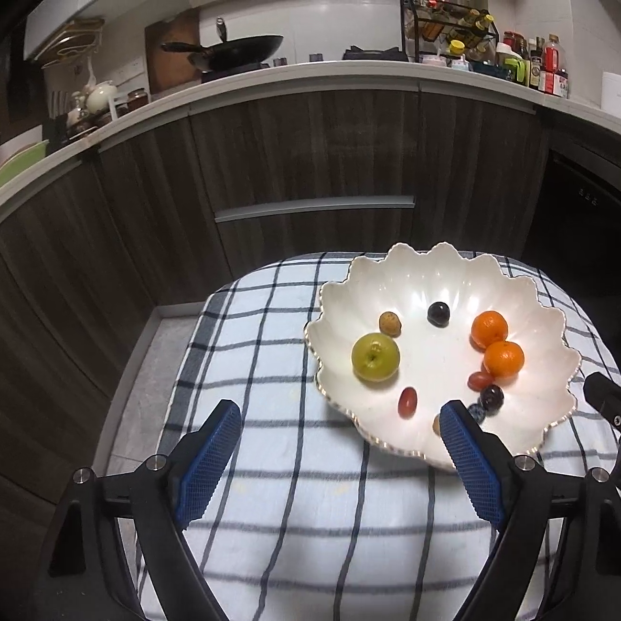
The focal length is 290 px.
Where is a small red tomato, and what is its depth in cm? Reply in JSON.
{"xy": [408, 400], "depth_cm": 26.8}
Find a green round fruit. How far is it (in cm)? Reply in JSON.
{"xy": [376, 352], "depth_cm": 27.4}
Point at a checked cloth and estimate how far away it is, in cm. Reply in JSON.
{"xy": [315, 525], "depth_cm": 20.7}
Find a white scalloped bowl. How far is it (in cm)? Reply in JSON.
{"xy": [403, 283], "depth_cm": 36.6}
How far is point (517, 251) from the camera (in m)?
0.857
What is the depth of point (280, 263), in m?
0.464
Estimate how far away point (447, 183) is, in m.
0.726
